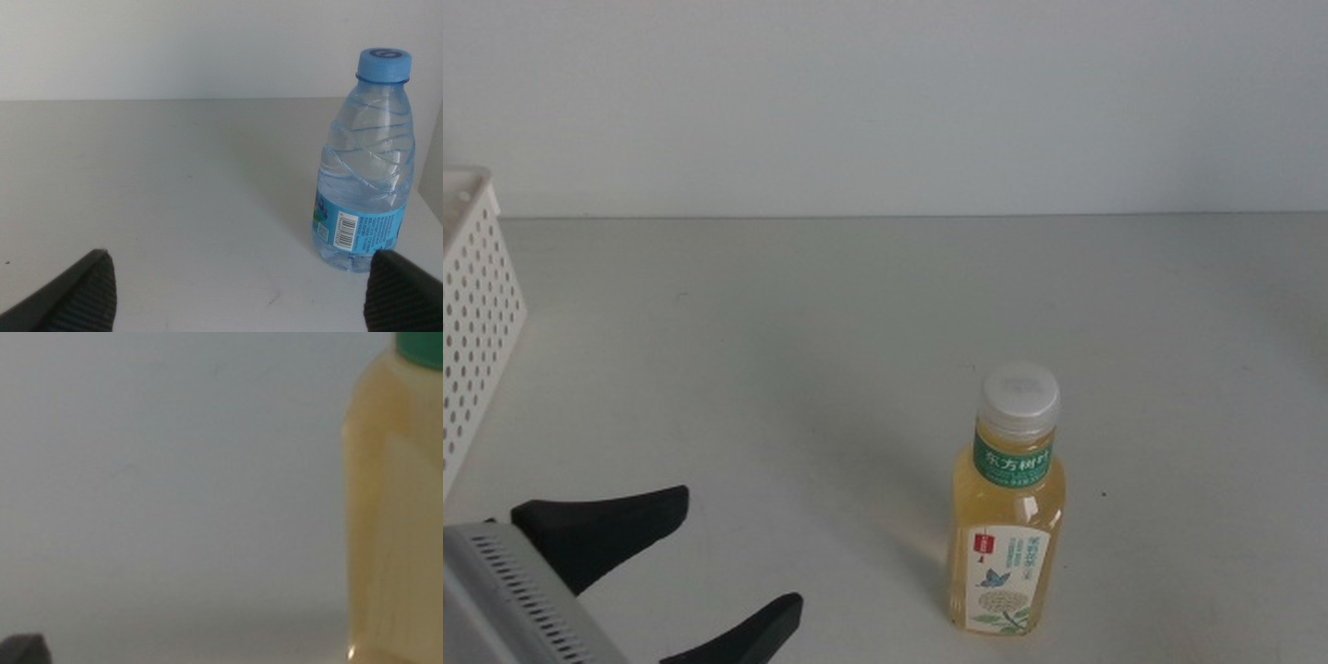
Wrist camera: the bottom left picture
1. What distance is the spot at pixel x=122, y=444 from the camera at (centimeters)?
47.8 cm
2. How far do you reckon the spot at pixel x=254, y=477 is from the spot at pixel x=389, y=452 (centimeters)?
20.3 cm
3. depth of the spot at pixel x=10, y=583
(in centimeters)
40.6 cm
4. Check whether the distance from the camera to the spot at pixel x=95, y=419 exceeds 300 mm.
yes
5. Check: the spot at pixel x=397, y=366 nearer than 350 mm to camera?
yes
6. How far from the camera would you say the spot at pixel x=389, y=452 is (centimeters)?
24.3 cm
